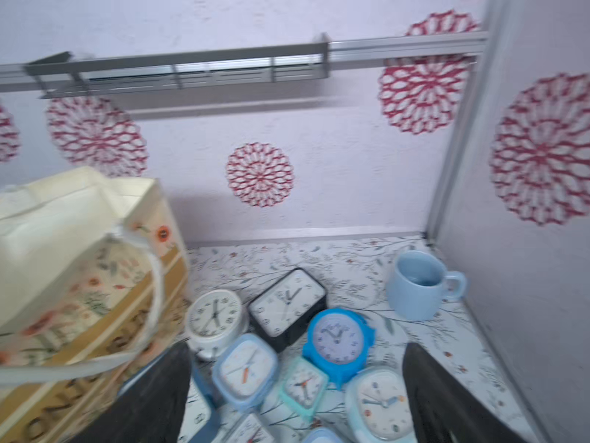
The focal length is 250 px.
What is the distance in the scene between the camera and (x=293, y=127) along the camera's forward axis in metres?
0.562

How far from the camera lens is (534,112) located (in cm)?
38.4

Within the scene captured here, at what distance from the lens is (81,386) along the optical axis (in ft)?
0.972

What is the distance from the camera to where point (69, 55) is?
0.451m

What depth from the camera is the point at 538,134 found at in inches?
14.88

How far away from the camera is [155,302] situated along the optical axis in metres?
0.360

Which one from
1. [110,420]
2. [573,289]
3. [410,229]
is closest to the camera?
[110,420]

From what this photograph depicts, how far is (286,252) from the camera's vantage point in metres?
0.627

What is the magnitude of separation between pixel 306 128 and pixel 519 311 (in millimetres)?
519

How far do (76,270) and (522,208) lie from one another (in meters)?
0.651

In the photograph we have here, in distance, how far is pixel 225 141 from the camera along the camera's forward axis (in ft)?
1.897

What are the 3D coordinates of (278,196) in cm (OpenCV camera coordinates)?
(-4.4, -6.2, 66.1)

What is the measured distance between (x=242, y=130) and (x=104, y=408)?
50.3cm

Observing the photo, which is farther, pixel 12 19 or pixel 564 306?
pixel 12 19

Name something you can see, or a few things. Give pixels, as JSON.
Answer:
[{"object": "light blue mug", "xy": [419, 285]}]

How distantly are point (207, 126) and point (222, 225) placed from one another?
0.259 m

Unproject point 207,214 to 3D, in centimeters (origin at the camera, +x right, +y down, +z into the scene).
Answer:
(-24.3, -1.9, 68.9)
